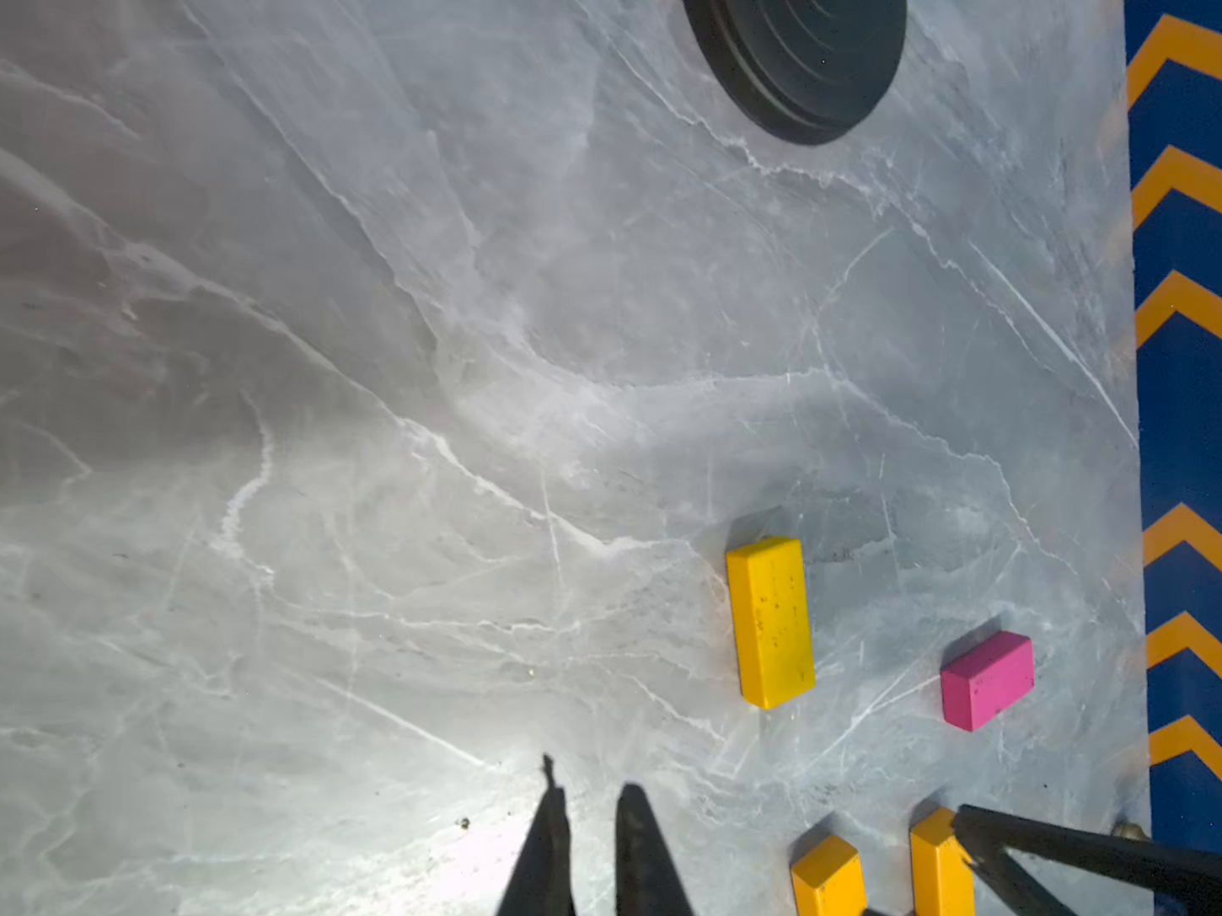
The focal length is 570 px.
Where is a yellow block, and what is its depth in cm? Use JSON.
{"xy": [763, 566], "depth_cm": 22.3}
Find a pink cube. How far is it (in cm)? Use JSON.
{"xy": [988, 679], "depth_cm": 30.0}
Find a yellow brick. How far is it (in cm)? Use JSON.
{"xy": [944, 879], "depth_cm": 29.0}
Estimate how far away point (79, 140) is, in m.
0.134
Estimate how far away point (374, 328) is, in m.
0.166
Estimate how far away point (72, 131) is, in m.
0.133
